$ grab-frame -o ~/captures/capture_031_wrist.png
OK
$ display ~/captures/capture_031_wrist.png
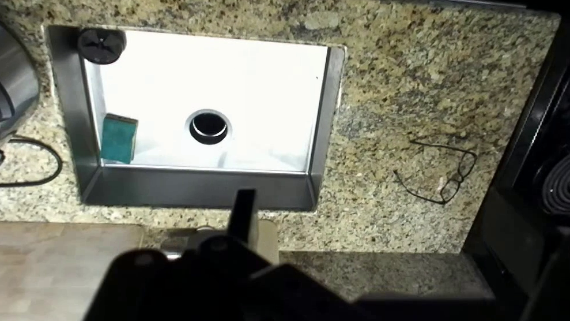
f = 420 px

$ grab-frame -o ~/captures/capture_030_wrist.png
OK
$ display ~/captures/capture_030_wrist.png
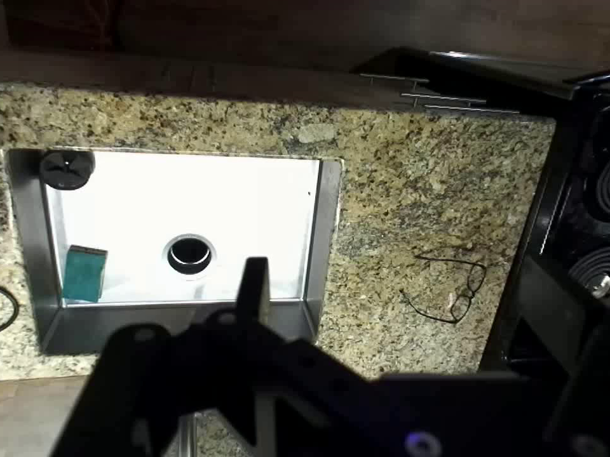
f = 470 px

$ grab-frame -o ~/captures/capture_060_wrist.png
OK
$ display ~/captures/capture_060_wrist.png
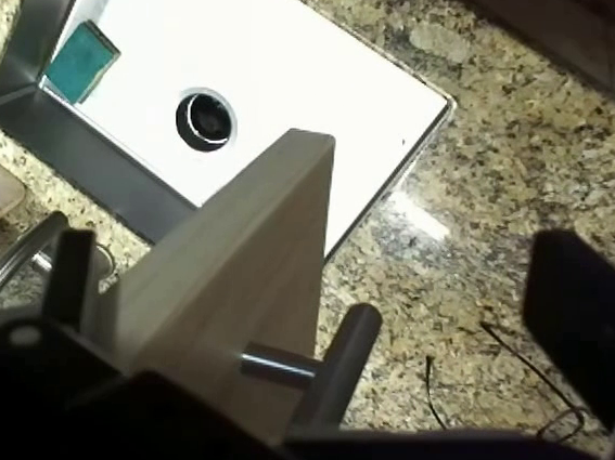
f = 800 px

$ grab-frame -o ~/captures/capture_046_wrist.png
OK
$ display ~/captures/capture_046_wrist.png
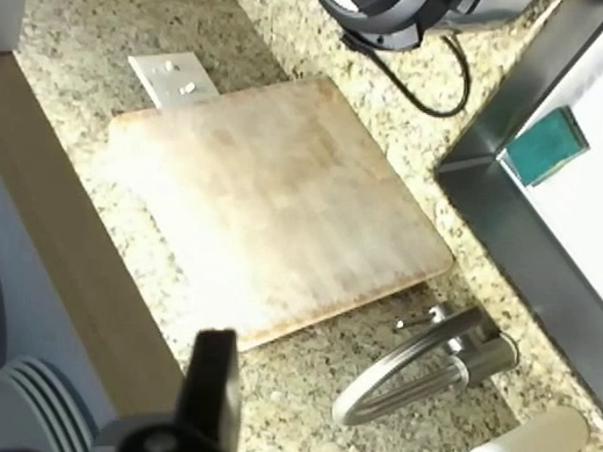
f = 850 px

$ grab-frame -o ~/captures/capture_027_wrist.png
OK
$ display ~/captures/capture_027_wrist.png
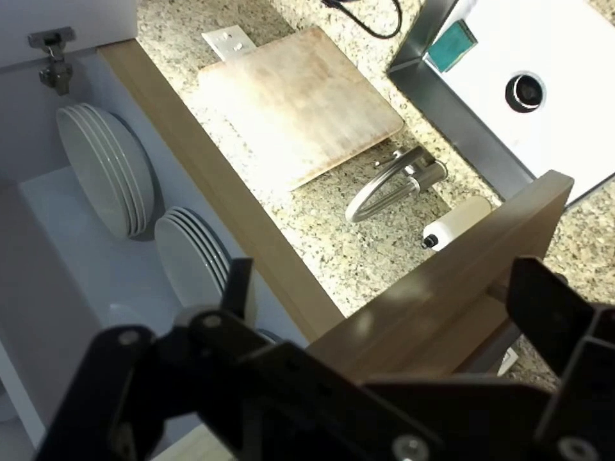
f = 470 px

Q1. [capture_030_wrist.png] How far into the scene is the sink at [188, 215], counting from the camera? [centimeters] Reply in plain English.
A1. The sink at [188, 215] has a depth from the camera of 95.1 centimeters.

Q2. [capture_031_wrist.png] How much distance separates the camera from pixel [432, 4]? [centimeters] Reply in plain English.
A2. Looking through the camera, pixel [432, 4] is about 74.6 centimeters away.

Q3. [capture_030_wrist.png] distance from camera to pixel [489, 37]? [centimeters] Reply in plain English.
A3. The depth at pixel [489, 37] is 160.0 centimeters.

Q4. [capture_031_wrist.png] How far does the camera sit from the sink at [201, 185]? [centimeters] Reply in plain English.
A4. The depth of the sink at [201, 185] is 101.9 centimeters.

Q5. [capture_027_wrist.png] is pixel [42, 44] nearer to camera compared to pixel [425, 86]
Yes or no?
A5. Yes

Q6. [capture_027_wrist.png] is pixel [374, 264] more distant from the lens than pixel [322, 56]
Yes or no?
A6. No

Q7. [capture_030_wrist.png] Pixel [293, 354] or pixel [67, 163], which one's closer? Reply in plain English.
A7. Looking at pixel [67, 163] and pixel [293, 354], the camera sits closer to pixel [293, 354].

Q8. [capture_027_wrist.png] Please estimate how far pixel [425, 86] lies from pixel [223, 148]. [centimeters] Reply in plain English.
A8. The distance of pixel [425, 86] from pixel [223, 148] is about 53.1 centimeters.

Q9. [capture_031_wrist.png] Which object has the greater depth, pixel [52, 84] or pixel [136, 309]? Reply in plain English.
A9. Of pixel [52, 84] and pixel [136, 309], the more distant from the viewpoint is pixel [52, 84].

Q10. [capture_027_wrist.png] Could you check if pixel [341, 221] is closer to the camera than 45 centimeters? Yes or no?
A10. No

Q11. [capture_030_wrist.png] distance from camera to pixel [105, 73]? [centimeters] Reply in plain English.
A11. The distance from the camera to pixel [105, 73] is 81.6 centimeters.

